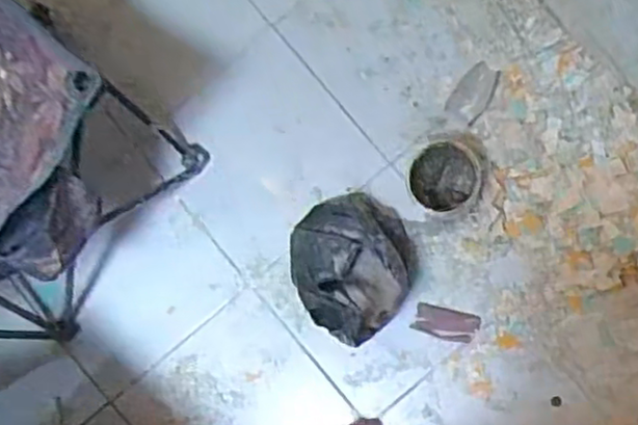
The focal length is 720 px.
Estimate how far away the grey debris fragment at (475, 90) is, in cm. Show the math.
Opposite edges: (489, 67), (453, 122)
Actual size ≈ 10.8 cm
Size in pixels = √((489 − 453)² + (122 − 67)²) = 66 px
Depth = focal length × actual size / size in pixels = 720 × 10.8 / 66 = 117.8 cm
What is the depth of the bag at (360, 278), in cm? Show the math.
Opposite edges: (354, 191), (354, 347)
Actual size ≈ 24.1 cm
Size in pixels = 347 − 191 = 156 px
Depth = focal length × actual size / size in pixels = 720 × 24.1 / 156 = 111.2 cm
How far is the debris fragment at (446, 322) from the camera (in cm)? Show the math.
Opposite edges: (415, 314), (479, 329)
Actual size ≈ 10.6 cm
Size in pixels = √((479 − 415)² + (329 − 314)²) = 66 px
Depth = focal length × actual size / size in pixels = 720 × 10.6 / 66 = 115.6 cm
